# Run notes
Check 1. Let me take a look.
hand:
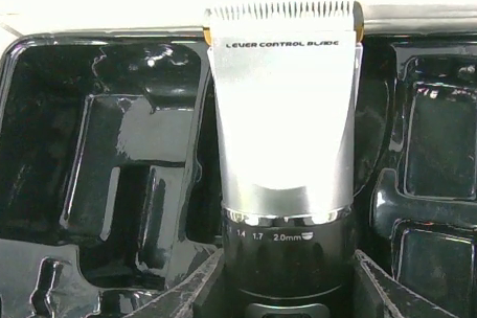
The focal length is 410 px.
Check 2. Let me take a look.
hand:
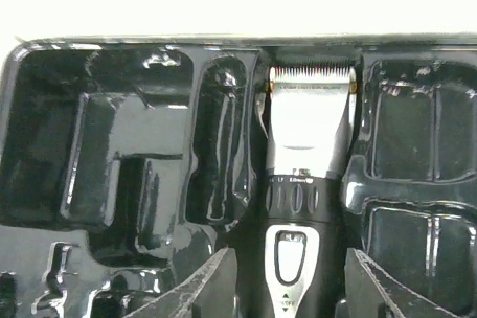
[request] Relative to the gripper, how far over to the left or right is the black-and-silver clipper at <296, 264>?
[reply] Right: 0.2 centimeters
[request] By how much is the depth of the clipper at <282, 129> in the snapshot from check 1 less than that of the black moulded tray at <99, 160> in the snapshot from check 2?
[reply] 14.0 centimeters
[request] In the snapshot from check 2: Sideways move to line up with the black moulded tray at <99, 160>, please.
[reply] Left: 11.8 centimeters
